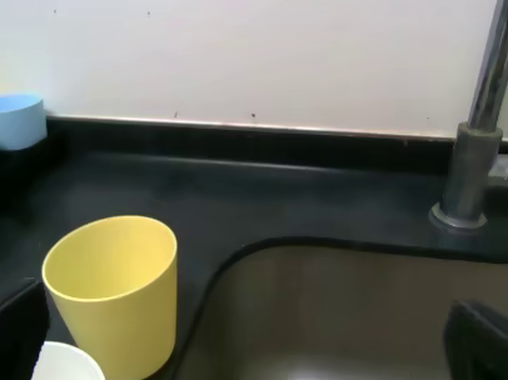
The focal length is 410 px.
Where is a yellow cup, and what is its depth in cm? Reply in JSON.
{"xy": [110, 276], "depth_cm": 27.4}
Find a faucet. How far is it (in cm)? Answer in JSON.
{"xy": [482, 169], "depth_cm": 35.1}
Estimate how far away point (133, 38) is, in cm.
47.6
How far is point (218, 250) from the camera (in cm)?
35.9
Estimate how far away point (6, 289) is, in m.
0.326
